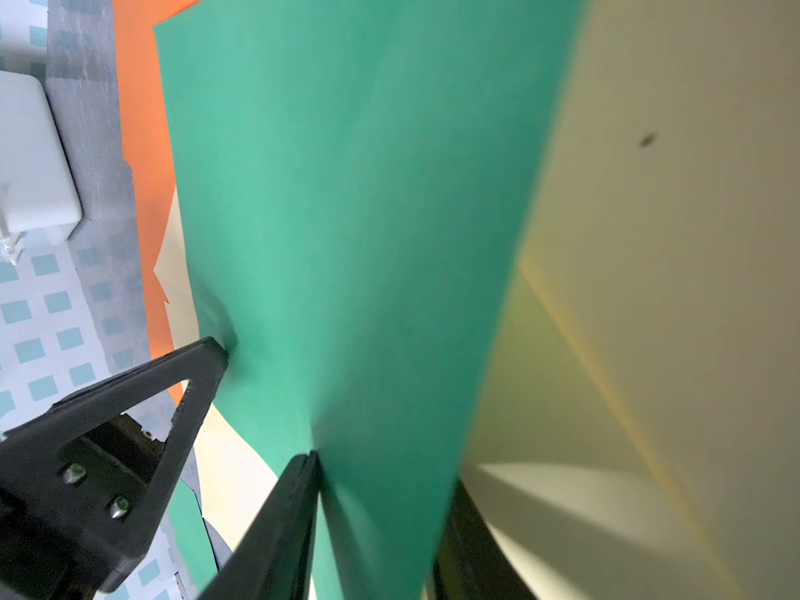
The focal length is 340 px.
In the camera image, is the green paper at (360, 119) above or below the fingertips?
above

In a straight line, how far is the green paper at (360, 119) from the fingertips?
3.5 inches

